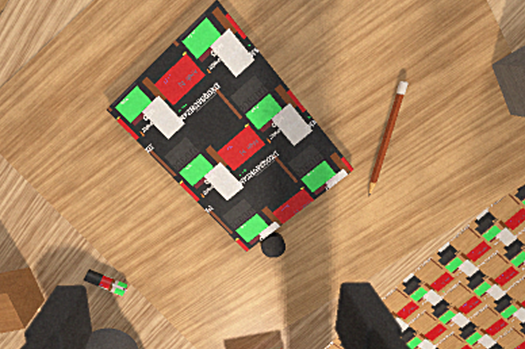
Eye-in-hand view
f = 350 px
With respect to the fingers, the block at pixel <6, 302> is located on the left.
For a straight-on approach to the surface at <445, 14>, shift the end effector twenty-two centimetres right and eleven centimetres up.
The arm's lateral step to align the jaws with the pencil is eighteen centimetres right.
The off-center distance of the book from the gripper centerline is two centimetres right.
